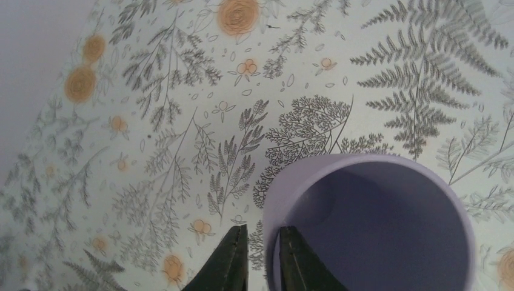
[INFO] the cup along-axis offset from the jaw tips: 39 millimetres
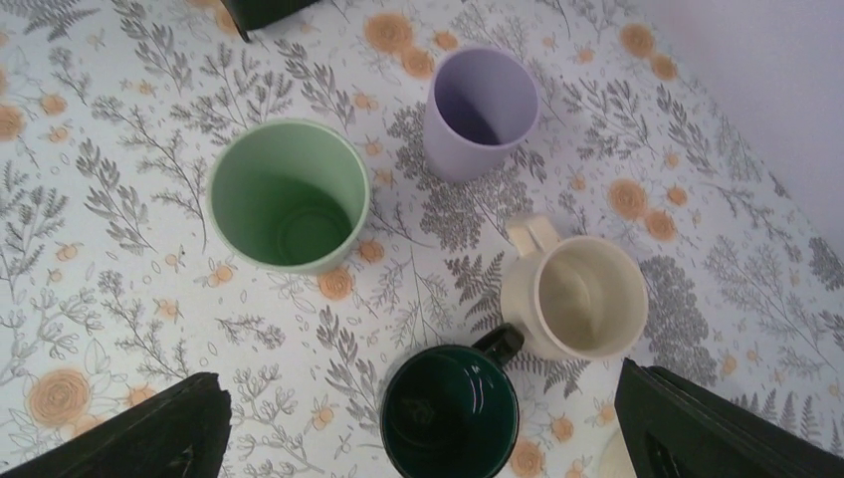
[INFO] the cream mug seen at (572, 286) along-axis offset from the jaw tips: 260 millimetres
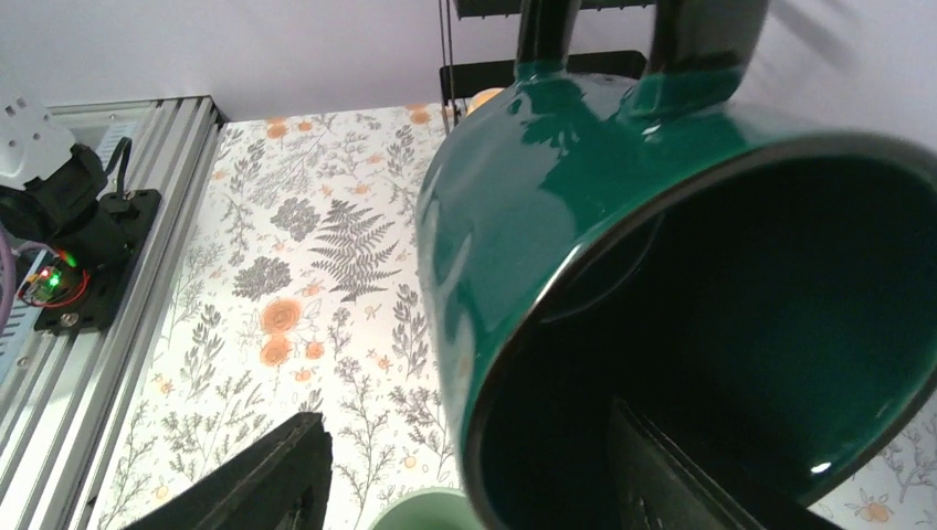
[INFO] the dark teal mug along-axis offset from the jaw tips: 48 millimetres
